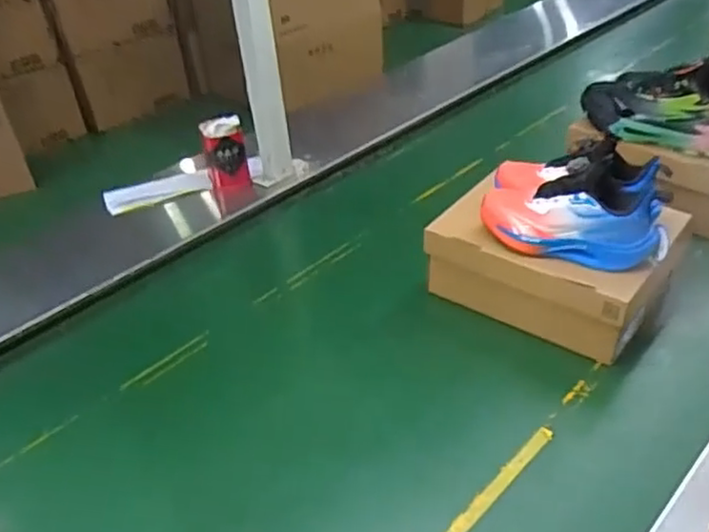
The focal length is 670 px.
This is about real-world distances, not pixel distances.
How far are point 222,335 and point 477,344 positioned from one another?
1.249 ft

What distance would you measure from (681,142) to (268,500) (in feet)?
2.789

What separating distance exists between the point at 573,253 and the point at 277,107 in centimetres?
60.4

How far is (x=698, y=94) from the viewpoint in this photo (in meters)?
1.032

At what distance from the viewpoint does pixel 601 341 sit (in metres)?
0.851

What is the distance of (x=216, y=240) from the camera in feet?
3.738

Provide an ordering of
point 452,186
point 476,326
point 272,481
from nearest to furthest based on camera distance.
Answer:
point 272,481 → point 476,326 → point 452,186

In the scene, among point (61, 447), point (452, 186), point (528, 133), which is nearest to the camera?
point (61, 447)

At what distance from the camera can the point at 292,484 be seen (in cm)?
90.3

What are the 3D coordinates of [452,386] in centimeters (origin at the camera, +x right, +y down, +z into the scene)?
(14.9, 18.4, 99.0)

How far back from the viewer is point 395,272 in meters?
1.051

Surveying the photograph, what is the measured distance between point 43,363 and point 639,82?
102.8 centimetres

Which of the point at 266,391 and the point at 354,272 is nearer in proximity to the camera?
the point at 266,391

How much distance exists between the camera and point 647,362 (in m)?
0.863

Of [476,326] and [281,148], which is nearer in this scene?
[476,326]

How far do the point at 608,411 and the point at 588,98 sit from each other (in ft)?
1.905

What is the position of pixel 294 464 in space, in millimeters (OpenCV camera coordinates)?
(-84, 281, 919)

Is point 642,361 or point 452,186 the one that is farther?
point 452,186

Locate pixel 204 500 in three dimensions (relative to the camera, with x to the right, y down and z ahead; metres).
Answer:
(-0.192, 0.300, 0.837)

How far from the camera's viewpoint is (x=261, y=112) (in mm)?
1201

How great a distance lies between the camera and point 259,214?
122.0cm

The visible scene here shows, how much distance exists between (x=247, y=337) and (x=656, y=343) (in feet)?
1.918

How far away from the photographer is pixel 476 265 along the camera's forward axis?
91.7cm
